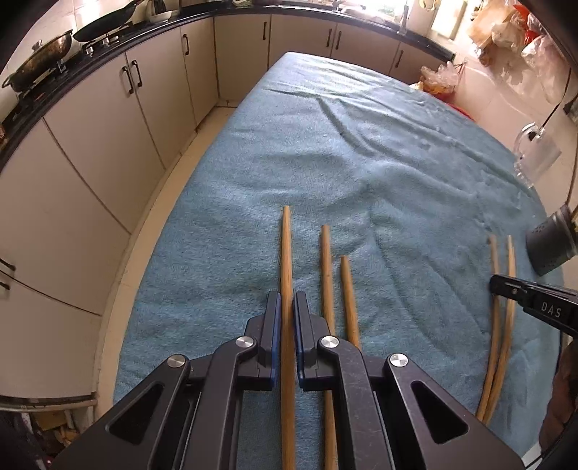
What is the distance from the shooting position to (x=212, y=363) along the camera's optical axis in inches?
2.42

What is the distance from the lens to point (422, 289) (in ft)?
0.462

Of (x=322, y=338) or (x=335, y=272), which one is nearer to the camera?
(x=322, y=338)

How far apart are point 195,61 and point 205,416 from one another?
55.11 inches

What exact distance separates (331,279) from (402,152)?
0.577 ft

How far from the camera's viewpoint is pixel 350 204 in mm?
167

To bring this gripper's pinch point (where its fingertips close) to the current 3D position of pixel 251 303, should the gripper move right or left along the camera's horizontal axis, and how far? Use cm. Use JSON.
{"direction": "left", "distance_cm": 2.0}

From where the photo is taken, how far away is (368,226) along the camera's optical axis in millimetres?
160

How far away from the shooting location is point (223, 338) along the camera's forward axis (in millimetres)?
113

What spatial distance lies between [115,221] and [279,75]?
2.738ft

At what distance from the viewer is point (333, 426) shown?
93 millimetres

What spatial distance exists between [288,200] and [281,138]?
2.93 inches

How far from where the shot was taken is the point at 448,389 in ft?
0.345

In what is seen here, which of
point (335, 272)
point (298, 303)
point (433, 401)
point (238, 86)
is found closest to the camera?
point (433, 401)

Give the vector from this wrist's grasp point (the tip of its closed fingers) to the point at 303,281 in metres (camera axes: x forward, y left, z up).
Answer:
(0.005, -0.010, 0.010)

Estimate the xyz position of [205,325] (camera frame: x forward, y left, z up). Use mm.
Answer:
(116, 47, -49)

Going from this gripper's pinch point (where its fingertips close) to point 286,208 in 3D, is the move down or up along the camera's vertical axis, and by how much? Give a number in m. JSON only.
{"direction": "up", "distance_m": 0.057}

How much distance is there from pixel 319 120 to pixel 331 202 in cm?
11.3

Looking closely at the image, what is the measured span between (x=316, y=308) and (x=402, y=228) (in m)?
0.098

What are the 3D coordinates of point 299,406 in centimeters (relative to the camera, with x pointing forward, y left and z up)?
(10.0, -0.7, -9.4)

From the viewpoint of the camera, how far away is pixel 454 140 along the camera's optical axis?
25.7cm

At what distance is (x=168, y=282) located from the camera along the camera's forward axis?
12.3cm

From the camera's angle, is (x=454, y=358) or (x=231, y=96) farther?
(x=231, y=96)

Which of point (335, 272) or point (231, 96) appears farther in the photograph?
point (231, 96)

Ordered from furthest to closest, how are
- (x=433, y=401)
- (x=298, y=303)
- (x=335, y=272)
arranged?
(x=335, y=272), (x=298, y=303), (x=433, y=401)

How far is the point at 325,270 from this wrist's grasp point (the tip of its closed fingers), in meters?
0.030

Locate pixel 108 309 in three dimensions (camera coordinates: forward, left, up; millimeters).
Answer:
(704, 779, -300)
